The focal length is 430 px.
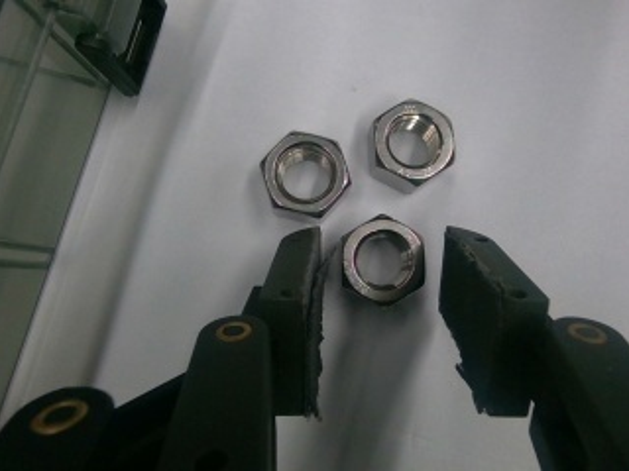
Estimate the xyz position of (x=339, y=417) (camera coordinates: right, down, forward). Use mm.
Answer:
(7, 48, 112)

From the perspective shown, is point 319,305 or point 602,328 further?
point 319,305

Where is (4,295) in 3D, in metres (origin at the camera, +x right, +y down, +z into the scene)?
(-0.068, 0.013, 0.099)

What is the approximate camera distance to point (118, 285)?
0.377 ft

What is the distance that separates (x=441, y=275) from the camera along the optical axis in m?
0.105

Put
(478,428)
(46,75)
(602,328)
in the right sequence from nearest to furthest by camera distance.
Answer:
(602,328) → (46,75) → (478,428)

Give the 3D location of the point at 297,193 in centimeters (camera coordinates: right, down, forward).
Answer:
(-0.4, -1.2, 11.8)

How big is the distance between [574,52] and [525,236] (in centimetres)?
6.0

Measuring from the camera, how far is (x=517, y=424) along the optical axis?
0.366 feet

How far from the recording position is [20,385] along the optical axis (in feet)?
0.366

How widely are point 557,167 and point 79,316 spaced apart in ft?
0.452

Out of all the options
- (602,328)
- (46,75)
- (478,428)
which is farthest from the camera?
(478,428)

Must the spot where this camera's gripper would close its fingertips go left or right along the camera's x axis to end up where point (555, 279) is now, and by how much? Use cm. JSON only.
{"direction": "right", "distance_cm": 5.0}

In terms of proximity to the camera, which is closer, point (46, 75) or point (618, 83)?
point (46, 75)

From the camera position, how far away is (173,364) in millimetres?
113

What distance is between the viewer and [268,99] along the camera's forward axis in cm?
12.1

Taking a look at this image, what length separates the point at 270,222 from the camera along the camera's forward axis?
0.117 meters

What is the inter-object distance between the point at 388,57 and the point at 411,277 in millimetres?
66

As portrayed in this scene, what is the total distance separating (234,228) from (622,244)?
0.111 metres

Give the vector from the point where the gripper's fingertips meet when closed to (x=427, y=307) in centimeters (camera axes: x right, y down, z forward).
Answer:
(1.3, 1.2, 0.2)

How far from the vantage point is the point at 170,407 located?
6.4 cm

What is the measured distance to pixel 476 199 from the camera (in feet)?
0.389

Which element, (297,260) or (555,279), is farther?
(555,279)

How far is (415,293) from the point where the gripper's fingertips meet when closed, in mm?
13

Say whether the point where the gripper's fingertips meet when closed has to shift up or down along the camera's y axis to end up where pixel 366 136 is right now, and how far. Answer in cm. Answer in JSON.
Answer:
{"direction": "up", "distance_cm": 3.6}

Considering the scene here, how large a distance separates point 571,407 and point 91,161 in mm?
121

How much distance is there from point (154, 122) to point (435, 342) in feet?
0.320
